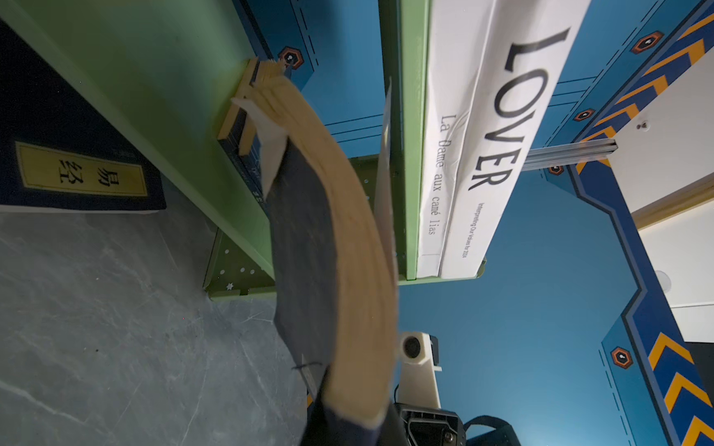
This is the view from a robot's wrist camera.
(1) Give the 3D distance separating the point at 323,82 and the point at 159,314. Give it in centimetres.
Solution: about 47.6 cm
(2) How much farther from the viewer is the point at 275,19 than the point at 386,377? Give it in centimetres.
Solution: about 38.5 cm
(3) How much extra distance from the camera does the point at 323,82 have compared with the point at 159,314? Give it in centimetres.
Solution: about 27.6 cm
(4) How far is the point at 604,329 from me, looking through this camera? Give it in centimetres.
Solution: about 71.2 cm
